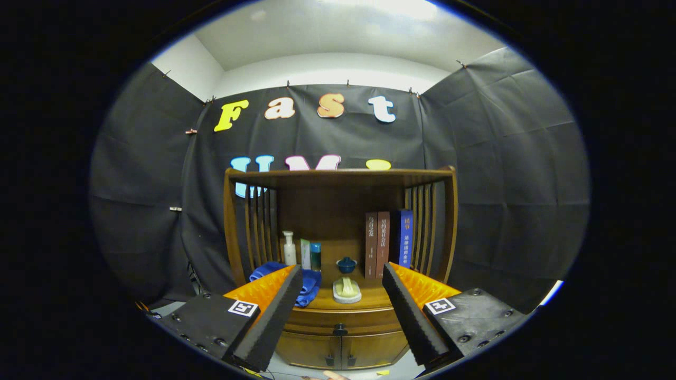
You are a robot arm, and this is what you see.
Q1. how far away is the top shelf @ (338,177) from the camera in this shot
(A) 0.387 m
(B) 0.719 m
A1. A

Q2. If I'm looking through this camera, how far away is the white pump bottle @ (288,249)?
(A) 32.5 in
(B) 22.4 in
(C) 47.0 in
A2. B

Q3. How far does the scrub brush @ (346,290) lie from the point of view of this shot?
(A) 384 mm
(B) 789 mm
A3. A

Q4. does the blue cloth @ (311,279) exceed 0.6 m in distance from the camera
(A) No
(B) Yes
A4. A

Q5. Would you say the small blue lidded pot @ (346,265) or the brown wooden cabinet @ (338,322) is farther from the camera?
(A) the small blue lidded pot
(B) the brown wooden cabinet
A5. A

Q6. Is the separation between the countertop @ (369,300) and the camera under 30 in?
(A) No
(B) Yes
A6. B

